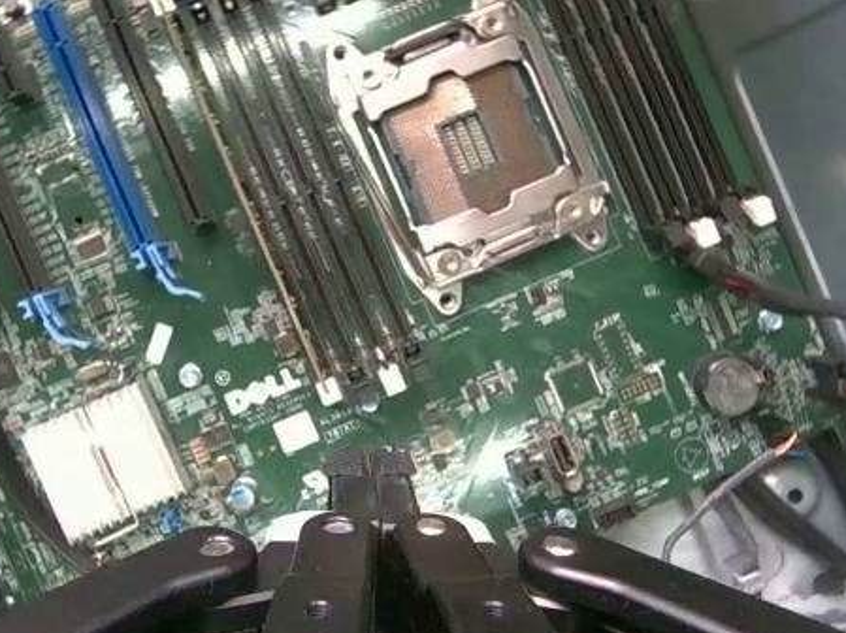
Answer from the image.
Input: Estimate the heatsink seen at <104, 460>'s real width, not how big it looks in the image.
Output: Approximately 1.8 inches.
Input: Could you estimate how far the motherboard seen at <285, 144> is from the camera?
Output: That's 10.0 inches.
